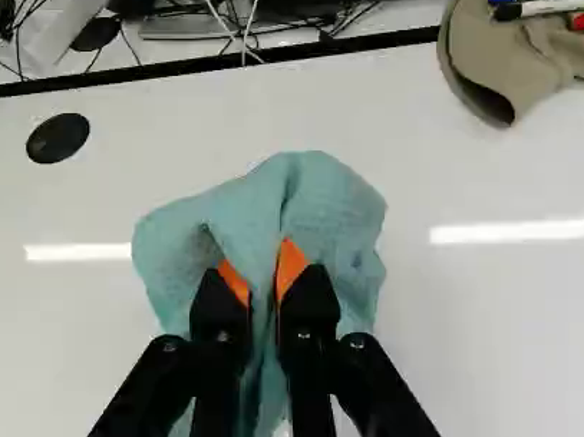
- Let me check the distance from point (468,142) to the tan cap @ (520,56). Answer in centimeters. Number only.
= 13.4
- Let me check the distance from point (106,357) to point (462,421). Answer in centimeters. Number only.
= 30.5
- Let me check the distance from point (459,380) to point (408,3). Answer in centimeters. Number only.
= 50.6
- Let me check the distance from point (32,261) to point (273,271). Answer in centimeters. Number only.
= 35.7
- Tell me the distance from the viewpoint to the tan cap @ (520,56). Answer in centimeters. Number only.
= 42.2
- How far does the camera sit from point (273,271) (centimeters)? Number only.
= 13.9
